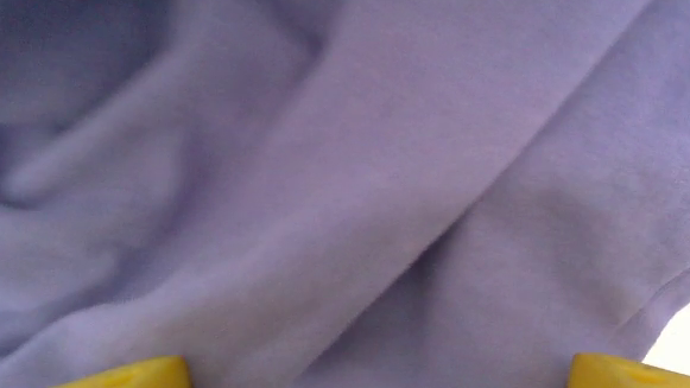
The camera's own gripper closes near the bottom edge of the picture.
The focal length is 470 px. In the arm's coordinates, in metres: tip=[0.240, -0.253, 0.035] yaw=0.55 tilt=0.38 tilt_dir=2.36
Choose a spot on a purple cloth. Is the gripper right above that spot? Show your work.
Purple cloth: pixel (373, 167)
Spot straight below the gripper: (381, 356)
Offset right in the image ≈ -0.001 m
Offset up in the image ≈ 0.042 m
Image right, in the arm's axes = (cos(yaw), sin(yaw)) = (cos(0.55), sin(0.55)) = (0.853, 0.523)
Image up, in the arm's axes = (-sin(yaw), cos(yaw)) = (-0.523, 0.853)
Move = offset right × image right + offset up × image up = -0.001 × (0.853, 0.523) + 0.042 × (-0.523, 0.853) = (-0.023, 0.035) m
Goal = tip + move = (0.240, -0.253) + (-0.023, 0.035) = (0.217, -0.218) m
Distance to move = √((-0.023)² + 0.035²) = 0.042 m
Lined up (within 0.02 m)? 0.042 ≥ 0.02, so no
